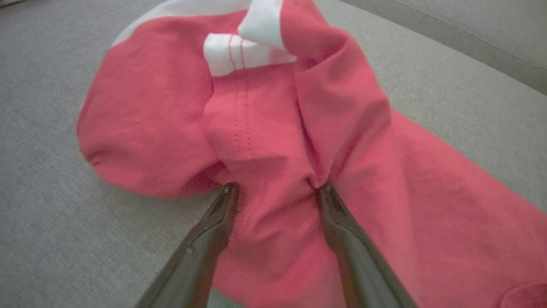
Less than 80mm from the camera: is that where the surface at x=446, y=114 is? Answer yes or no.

no

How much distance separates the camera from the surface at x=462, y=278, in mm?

approx. 95mm

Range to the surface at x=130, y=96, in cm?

approx. 9cm

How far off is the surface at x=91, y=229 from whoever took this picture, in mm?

approx. 121mm

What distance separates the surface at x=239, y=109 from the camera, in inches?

approx. 4in

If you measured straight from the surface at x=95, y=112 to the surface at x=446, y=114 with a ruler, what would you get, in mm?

approx. 235mm

